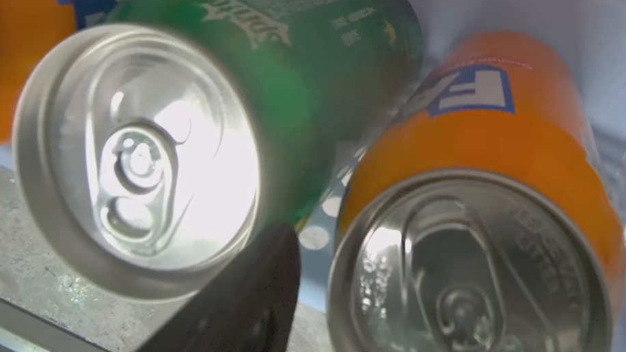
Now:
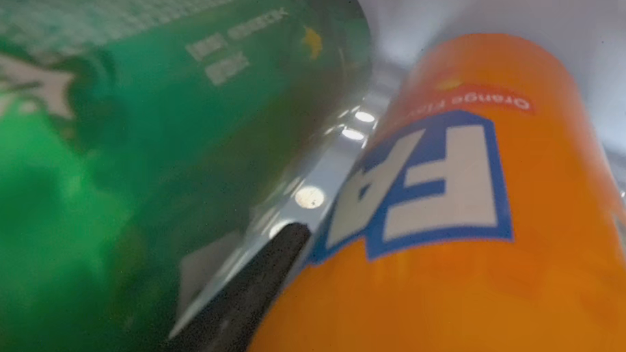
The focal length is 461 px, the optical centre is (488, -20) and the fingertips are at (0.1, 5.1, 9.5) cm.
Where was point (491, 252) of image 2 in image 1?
[500, 116]
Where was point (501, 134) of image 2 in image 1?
[512, 76]
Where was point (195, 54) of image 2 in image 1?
[335, 26]
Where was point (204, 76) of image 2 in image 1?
[341, 39]
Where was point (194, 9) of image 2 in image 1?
[329, 0]
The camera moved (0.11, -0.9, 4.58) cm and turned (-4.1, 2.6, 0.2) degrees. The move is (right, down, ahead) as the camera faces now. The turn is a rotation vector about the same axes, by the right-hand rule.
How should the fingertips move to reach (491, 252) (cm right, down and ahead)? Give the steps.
Same point in image 1: (500, 116)
Lens distortion: small
Corrected for the turn = (500, 116) rotated by (4.1, -2.6, -0.2) degrees = (479, 81)
Disparity in y = 81 - 252 = -171 px
Pixels from centre = 81 - (-20) = 101 px
Depth = (focal length · move down - pixels from centre · move ahead) / disparity = (461 · (-0.9) - 101 · 4.58) / (-171) = (-414.9 - 462.58) / (-171) = -877.48 / (-171) = 5.1 cm
Right of the camera ≈ 0.0 cm
Down from the camera ≈ 2.8 cm
From the fingertips = (right, down, depth) - fingertips = (0.0, 2.8, 5.1) - (0.1, 5.1, 9.5) = (-0.1, -2.3, -4.4) cm
Between the fingers? no
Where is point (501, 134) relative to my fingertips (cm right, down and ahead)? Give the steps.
Same point in image 1: (512, 76)
Lens distortion: small
Corrected for the turn = (512, 76) rotated by (4.1, -2.6, -0.2) degrees = (491, 42)
Disparity in y = 42 - 134 = -92 px
Pixels from centre = 42 - (-20) = 62 px
Depth = (focal length · move down - pixels from centre · move ahead) / disparity = (461 · (-0.9) - 62 · 4.58) / (-92) = (-414.9 - 283.96) / (-92) = -698.86 / (-92) = 7.6 cm
Right of the camera = (x - centre x) · depth / focal length = (501 - 488) · 7.6 / 461 = 0.2 cm
Down from the camera = (y - centre y) · depth / focal length = (134 - (-20)) · 7.6 / 461 = 2.5 cm
From the fingertips = (right, down, depth) - fingertips = (0.2, 2.5, 7.6) - (0.1, 5.1, 9.5) = (0.1, -2.6, -1.9) cm
Between the fingers? no
